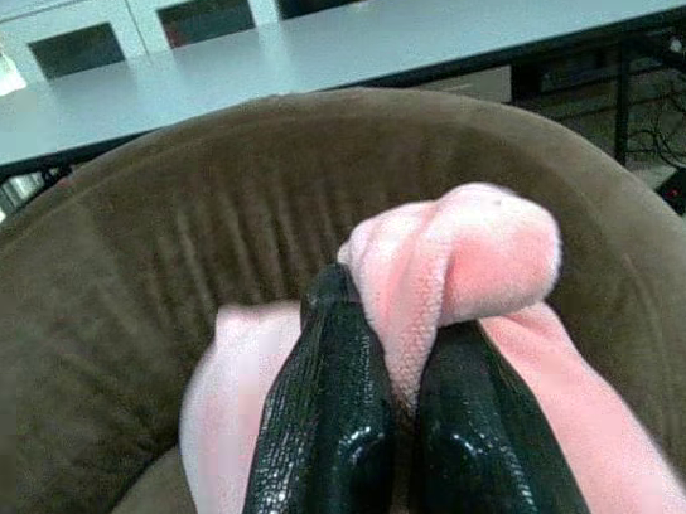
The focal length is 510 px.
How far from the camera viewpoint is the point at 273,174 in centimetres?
59.2

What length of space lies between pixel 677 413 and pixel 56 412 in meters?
0.600

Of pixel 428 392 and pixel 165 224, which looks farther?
pixel 165 224

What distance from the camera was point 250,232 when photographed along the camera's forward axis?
1.960ft

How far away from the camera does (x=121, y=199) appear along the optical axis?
23.75 inches

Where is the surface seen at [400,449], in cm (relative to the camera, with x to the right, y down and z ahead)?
(0.8, 2.5, 6.7)

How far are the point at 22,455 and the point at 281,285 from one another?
324 mm

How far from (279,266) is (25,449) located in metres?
0.329

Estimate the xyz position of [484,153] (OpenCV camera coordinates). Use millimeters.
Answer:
(146, -107, 521)

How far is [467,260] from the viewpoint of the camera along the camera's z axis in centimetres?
6.7

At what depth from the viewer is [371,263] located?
7.4 centimetres

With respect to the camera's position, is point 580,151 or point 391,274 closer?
point 391,274

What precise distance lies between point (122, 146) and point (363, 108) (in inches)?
12.58

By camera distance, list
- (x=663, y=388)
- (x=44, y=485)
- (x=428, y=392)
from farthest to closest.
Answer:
(x=44, y=485)
(x=663, y=388)
(x=428, y=392)

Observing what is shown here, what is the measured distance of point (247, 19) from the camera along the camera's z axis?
4.048 ft

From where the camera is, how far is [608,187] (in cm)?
45.7

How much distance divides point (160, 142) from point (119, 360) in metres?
0.270

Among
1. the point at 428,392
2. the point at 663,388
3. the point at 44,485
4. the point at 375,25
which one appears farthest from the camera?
the point at 375,25

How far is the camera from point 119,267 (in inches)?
23.46

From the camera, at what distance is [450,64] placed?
0.662 metres

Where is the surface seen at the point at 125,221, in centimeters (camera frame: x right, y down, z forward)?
(-25.9, -4.3, 59.9)

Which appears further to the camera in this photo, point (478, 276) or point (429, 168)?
point (429, 168)

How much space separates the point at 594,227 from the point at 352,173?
255 mm
